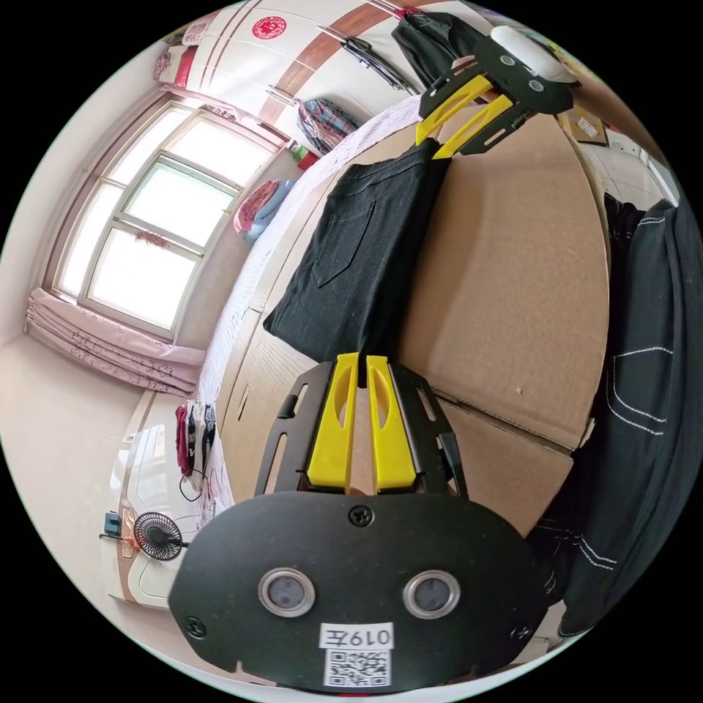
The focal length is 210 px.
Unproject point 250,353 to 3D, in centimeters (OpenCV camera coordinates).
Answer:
(-42.6, -1.4, 77.4)

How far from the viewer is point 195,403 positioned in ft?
3.937

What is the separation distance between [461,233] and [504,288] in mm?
111

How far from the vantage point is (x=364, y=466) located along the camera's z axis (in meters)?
0.247

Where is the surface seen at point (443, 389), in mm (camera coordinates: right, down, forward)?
(98, 37, 215)

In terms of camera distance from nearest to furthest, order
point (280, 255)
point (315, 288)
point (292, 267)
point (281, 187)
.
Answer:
point (315, 288)
point (292, 267)
point (280, 255)
point (281, 187)

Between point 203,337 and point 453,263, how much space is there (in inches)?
125.24

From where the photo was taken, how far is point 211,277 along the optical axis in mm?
2331

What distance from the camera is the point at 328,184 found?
32.49 inches

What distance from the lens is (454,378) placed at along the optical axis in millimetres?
208

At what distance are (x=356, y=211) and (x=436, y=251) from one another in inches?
8.28

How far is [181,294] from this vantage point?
2296mm

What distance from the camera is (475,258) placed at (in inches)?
8.54

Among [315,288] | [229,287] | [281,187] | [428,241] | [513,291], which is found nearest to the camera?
[513,291]

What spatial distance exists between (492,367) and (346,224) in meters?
0.378

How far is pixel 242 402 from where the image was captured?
0.695 meters

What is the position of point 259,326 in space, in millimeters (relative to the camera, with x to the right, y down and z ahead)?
(-385, -120, 775)

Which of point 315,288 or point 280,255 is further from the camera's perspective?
point 280,255

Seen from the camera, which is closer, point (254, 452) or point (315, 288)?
point (315, 288)

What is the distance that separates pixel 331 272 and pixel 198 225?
11.246 feet

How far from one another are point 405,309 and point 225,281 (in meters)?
3.021

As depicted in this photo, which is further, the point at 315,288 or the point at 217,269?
the point at 217,269

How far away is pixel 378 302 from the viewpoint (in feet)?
0.820
